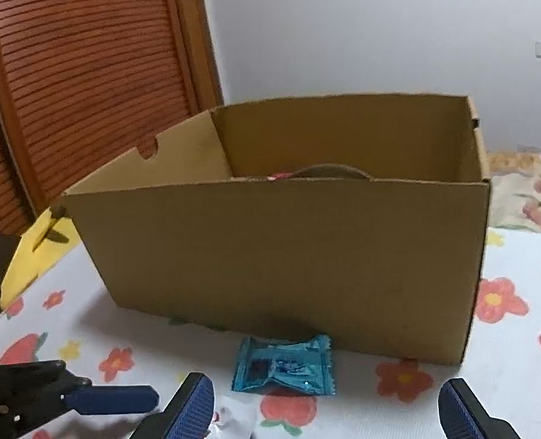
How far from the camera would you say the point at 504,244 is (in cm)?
28.4

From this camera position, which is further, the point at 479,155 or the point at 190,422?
the point at 479,155

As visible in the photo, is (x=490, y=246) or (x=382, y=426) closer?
(x=382, y=426)

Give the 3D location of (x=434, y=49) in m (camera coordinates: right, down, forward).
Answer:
(0.810, -0.941, 1.651)

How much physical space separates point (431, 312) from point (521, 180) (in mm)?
1048

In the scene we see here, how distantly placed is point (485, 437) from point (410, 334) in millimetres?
127

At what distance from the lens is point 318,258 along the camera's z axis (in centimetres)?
18.9

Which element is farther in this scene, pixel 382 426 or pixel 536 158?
pixel 536 158

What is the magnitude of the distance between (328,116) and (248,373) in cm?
27.9

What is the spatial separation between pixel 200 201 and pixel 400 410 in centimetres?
16.2

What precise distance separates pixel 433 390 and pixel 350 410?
50 millimetres

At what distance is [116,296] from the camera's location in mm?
316

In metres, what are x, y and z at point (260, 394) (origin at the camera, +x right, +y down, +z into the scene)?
(-0.009, 0.106, 0.207)

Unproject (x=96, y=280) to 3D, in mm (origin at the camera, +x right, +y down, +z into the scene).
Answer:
(-202, 61, 382)

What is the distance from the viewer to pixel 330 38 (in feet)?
6.137

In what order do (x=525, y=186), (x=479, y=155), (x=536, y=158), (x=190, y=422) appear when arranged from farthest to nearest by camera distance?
(x=536, y=158)
(x=525, y=186)
(x=479, y=155)
(x=190, y=422)

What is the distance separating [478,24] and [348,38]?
71.0 centimetres

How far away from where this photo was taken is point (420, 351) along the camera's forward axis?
0.195 m

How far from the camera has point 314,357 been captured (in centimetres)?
20.7

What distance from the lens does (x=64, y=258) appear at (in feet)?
1.492

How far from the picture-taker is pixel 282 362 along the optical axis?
8.13 inches

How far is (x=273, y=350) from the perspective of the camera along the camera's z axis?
0.211 meters

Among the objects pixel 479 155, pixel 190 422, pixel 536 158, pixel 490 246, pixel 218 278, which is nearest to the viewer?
pixel 190 422
